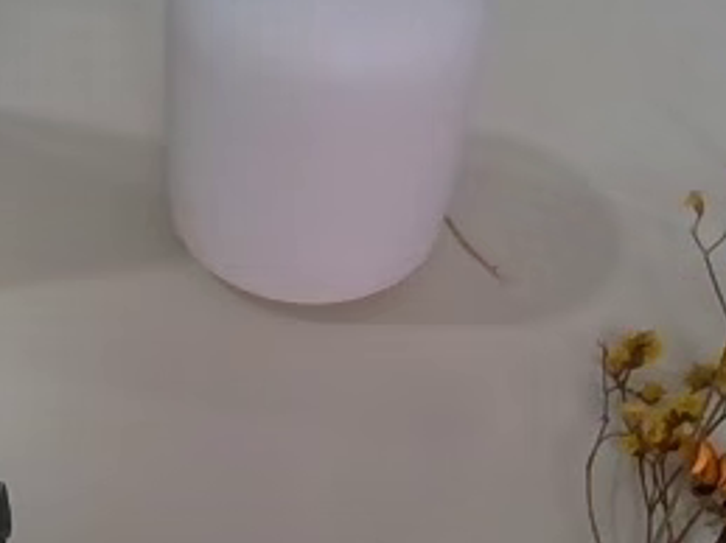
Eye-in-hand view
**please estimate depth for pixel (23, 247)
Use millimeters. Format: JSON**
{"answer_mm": 280}

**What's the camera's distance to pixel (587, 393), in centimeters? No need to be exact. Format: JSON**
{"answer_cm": 26}

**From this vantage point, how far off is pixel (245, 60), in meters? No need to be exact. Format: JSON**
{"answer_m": 0.22}

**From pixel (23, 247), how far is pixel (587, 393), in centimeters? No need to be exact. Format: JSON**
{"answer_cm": 14}

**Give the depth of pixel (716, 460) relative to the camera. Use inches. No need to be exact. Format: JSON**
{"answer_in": 9}

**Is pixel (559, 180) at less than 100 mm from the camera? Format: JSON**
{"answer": false}

